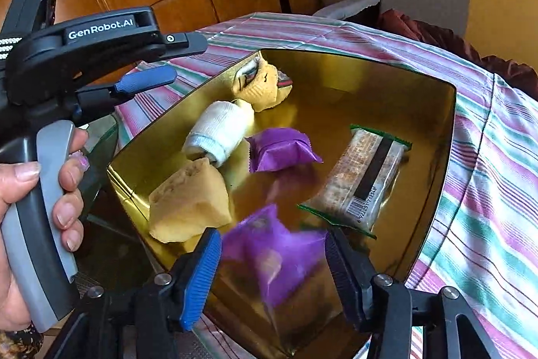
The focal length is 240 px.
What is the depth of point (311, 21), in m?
0.499
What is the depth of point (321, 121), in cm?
26.1
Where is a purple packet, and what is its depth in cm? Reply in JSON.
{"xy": [281, 150], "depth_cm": 19.8}
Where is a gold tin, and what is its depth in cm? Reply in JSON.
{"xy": [429, 115], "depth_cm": 21.8}
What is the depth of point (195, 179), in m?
0.180
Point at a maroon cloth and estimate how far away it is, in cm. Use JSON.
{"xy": [448, 41], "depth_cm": 36.4}
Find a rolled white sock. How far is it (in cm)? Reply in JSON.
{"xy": [219, 135], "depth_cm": 21.7}
